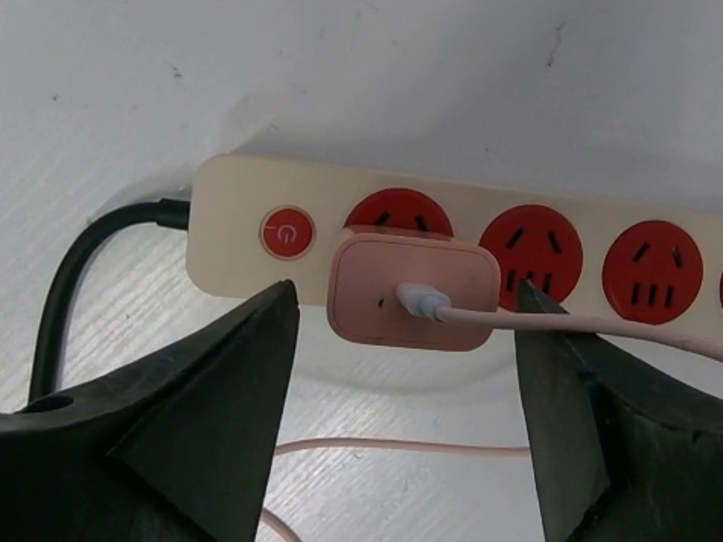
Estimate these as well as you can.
the depth move for the plug at (376, 259) to reach the cream power strip at (714, 276), relative to the camera, is farther
The beige power strip at (254, 203) is offset from the cream power strip at (714, 276), in the camera's directions, by 15.7 cm to the left, 2.5 cm up and 2.5 cm back.
If the plug at (376, 259) were picked up and set down at the beige power strip at (254, 203), it would have traveled across the image to the left.
